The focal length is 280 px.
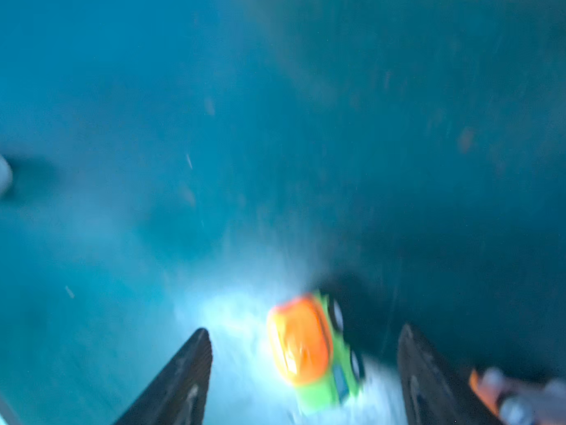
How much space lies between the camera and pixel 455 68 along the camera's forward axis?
0.141 m

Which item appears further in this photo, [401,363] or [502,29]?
[502,29]

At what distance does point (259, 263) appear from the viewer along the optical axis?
174 millimetres

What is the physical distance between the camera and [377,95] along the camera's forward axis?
0.512 feet

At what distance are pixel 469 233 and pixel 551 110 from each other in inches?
2.72

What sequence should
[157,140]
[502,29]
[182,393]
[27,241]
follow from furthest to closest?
[27,241]
[157,140]
[502,29]
[182,393]

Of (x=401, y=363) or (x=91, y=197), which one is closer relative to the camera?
(x=401, y=363)

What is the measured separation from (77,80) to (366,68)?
27.0 centimetres

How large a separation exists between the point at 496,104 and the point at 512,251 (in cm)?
7.0

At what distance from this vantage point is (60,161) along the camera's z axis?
255mm

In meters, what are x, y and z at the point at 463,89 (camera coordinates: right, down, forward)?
(0.099, -0.063, 0.139)

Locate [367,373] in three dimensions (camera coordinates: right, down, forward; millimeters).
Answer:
(43, 75, 144)

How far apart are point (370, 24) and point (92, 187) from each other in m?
0.243

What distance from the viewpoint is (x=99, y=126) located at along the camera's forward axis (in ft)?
0.795

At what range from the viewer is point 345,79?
164 millimetres

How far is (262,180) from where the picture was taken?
0.586ft

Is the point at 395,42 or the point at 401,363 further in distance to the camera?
the point at 395,42

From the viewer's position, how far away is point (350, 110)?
0.161m

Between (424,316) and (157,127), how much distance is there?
0.217m

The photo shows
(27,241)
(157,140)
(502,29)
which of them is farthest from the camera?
(27,241)

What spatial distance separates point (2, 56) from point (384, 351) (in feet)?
1.560

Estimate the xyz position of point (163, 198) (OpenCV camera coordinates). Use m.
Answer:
(-0.087, -0.011, 0.207)

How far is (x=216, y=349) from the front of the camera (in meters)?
0.178
